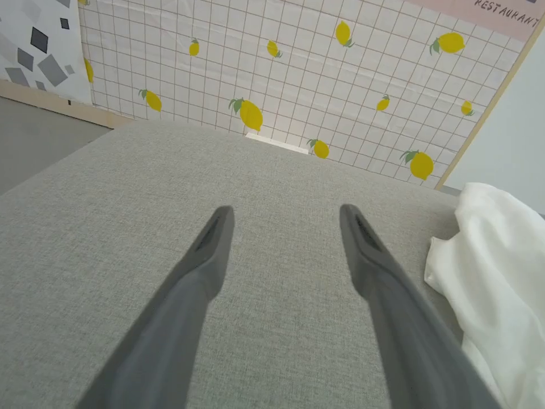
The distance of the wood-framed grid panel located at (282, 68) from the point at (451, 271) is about 75 cm.
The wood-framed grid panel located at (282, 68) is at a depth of 82 cm.
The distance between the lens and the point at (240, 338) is 18 cm.
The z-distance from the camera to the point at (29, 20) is 84 cm.
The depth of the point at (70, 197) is 26 cm.
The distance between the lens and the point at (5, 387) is 14 cm.
